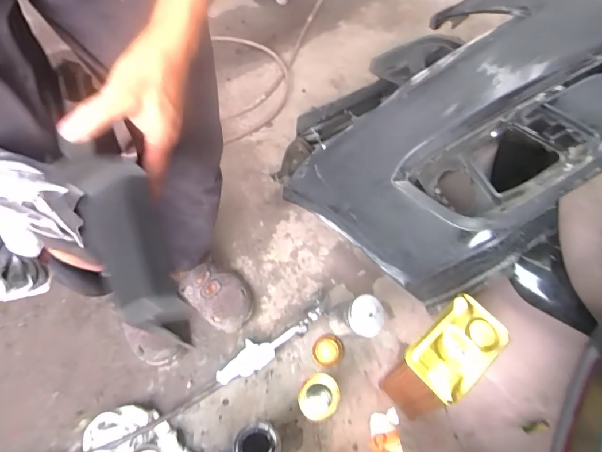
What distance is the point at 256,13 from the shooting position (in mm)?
1528

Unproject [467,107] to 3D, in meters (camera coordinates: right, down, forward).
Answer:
(0.316, -0.223, 0.743)

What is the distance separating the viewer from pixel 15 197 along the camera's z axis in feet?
1.233

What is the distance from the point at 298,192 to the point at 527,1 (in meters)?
0.622

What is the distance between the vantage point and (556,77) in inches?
28.05

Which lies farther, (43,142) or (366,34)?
(366,34)

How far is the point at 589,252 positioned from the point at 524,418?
47.9 centimetres

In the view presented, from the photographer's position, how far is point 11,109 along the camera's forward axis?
40.3cm

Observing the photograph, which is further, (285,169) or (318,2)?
(318,2)

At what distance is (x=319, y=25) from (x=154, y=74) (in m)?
1.284

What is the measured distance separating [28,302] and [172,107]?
0.760m

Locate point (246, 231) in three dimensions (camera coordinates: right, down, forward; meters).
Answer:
(-0.135, 0.014, 1.039)

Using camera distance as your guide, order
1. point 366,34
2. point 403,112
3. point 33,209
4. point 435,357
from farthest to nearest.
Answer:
point 366,34 > point 403,112 > point 435,357 > point 33,209

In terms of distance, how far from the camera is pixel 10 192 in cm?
37.4

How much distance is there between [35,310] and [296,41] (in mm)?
1137

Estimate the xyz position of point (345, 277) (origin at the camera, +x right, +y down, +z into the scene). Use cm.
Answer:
(10.8, 12.2, 95.7)

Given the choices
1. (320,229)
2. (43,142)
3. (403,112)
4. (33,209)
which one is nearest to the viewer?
(33,209)

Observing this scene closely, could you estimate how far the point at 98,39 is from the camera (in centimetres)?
46.0

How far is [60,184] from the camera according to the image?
0.402 meters

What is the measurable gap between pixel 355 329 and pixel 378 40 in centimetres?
112.1

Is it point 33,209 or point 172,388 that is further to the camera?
point 172,388

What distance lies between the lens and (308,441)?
2.601 feet

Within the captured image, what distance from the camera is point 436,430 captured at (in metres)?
0.806
